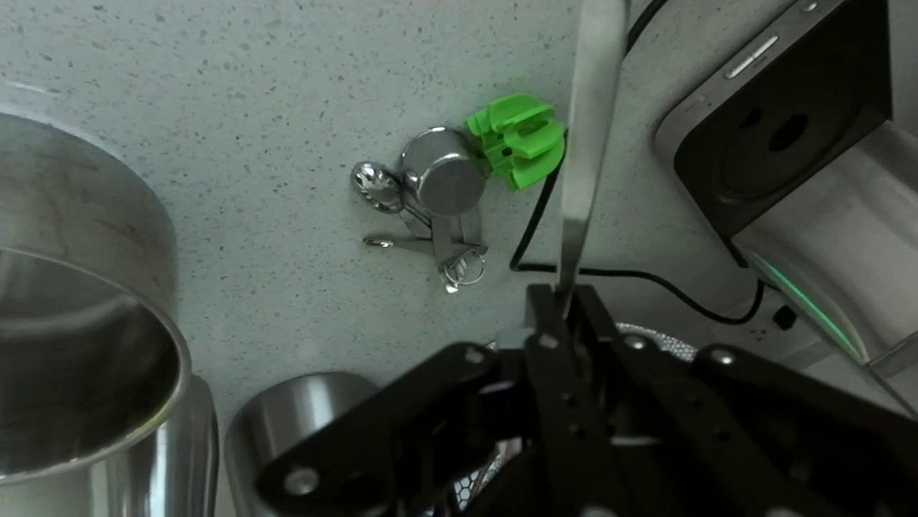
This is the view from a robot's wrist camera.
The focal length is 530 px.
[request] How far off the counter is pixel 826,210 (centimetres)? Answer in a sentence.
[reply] It's 6.9cm up.
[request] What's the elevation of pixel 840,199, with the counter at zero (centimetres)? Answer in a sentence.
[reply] It's 6.9cm up.
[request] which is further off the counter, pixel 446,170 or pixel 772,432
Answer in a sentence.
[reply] It's pixel 772,432.
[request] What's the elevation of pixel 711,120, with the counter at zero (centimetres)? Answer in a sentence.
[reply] Its height is 3.4cm.
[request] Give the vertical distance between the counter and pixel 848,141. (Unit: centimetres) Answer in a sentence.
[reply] Its height is 4.3cm.
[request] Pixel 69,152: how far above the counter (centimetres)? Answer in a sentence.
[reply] Its height is 3.2cm.
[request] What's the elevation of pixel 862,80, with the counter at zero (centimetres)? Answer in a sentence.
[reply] Its height is 4.0cm.
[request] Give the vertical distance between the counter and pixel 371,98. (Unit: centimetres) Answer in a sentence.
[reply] It's 0.0cm up.
